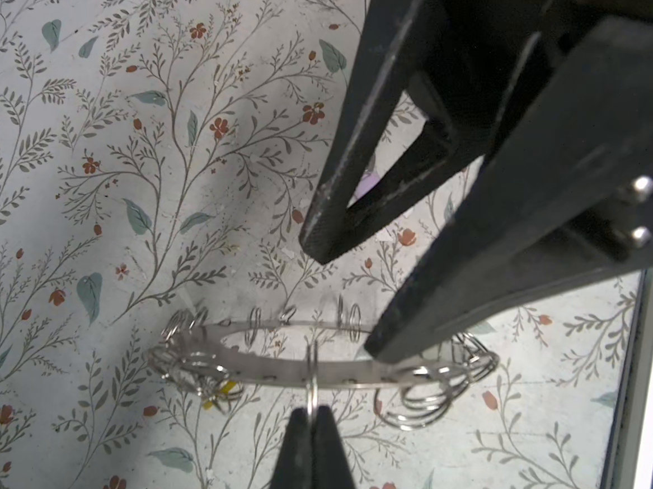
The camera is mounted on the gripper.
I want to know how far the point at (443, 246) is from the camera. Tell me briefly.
The point at (443, 246) appears at a camera distance of 8.3 centimeters.

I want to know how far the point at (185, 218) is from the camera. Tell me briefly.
The point at (185, 218) appears at a camera distance of 27.9 centimeters.

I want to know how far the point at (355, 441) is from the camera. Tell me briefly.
The point at (355, 441) appears at a camera distance of 25.0 centimeters.

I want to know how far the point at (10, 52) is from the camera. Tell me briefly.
The point at (10, 52) appears at a camera distance of 31.0 centimeters.

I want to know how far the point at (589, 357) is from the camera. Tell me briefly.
The point at (589, 357) appears at a camera distance of 25.6 centimeters.

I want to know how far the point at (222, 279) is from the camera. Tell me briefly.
The point at (222, 279) appears at a camera distance of 27.0 centimeters.

